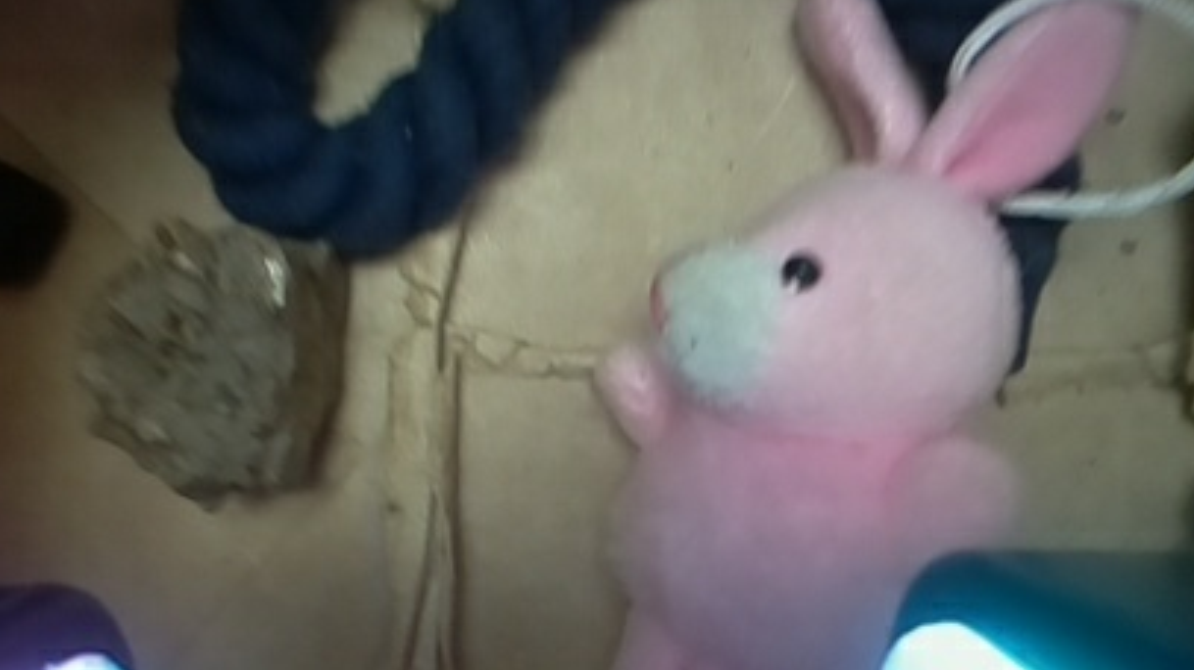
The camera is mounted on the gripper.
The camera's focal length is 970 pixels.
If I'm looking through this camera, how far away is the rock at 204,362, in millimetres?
114 mm
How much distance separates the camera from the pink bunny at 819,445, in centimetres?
10.3 cm
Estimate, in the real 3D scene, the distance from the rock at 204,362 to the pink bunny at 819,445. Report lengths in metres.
0.070 m
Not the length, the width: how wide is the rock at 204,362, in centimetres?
3.3 cm
